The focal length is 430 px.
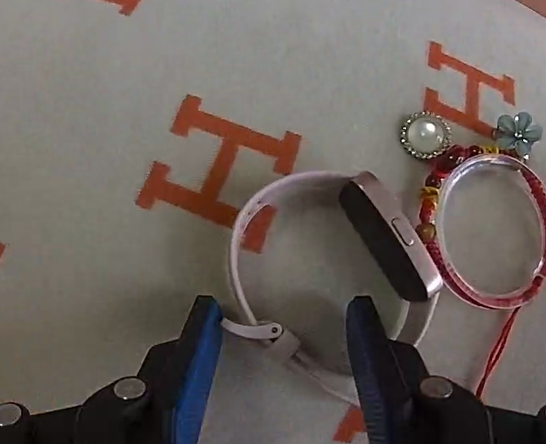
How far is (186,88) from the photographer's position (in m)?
0.151

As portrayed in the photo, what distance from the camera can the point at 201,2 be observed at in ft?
0.539

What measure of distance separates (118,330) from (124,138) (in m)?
0.067

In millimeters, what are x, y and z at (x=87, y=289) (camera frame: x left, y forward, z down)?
(61, 129, 23)

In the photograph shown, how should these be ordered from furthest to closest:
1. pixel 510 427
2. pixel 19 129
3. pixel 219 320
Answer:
pixel 19 129 → pixel 219 320 → pixel 510 427

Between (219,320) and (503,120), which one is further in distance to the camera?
(503,120)

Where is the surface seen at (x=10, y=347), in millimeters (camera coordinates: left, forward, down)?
(89, 121, 44)

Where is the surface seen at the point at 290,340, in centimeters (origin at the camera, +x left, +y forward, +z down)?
(-0.5, 12.6, 3.6)

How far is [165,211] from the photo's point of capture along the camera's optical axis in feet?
0.454

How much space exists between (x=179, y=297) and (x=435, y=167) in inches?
3.91

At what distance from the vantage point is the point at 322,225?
0.465 ft

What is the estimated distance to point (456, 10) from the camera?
0.178 metres

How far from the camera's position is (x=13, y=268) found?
0.128 metres

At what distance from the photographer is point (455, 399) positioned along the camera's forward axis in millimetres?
72

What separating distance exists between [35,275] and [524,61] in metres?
0.232

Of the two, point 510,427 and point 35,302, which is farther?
point 35,302

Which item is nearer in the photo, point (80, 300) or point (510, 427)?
point (510, 427)

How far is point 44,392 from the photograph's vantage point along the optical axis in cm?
11.8

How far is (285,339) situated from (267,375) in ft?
0.046

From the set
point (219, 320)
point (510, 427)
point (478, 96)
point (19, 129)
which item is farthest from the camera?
point (478, 96)

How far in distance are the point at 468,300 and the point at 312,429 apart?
6.9cm

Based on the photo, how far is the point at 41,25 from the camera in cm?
15.5

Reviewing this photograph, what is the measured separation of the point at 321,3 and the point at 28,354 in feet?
0.596
